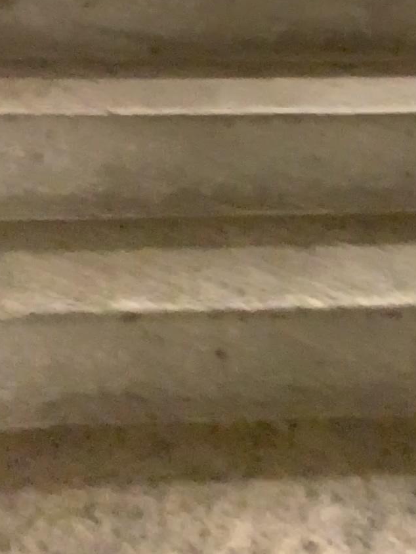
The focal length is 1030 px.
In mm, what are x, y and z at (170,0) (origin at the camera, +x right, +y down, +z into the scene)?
(-61, -451, 1681)

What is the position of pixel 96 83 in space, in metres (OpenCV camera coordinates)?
(-0.16, -0.28, 1.53)

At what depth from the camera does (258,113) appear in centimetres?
145

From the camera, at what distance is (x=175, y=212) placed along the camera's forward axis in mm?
1497

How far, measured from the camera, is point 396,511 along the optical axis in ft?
3.73

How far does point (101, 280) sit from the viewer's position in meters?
1.30

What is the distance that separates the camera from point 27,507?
3.78 feet

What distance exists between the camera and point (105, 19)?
65.9 inches

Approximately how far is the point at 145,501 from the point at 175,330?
21 centimetres

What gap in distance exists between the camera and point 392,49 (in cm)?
166

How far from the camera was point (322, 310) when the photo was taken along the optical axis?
1.26 meters

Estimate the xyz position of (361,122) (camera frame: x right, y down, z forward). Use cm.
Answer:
(22, -22, 146)

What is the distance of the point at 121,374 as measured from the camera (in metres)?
1.27
